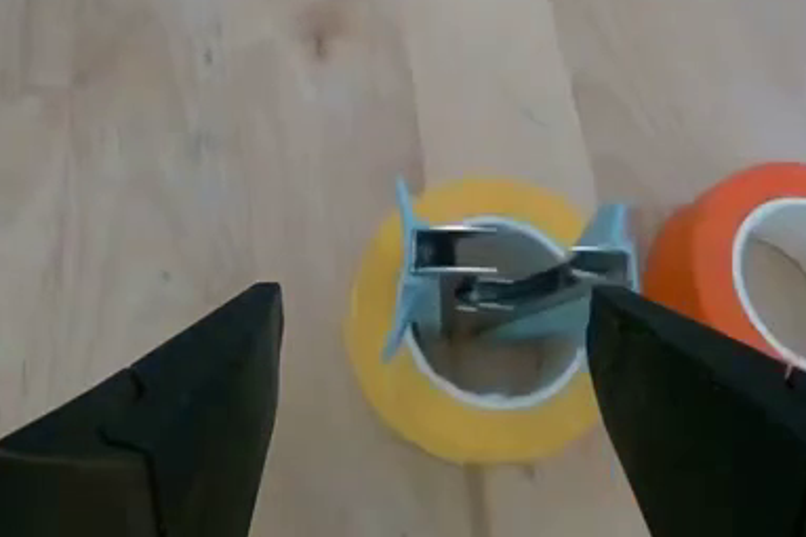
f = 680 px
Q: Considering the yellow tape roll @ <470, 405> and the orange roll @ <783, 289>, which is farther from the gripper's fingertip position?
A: The orange roll.
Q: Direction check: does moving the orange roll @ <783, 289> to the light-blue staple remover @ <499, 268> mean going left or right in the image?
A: Left.
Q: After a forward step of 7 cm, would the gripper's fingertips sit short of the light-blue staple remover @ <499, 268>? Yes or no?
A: No.
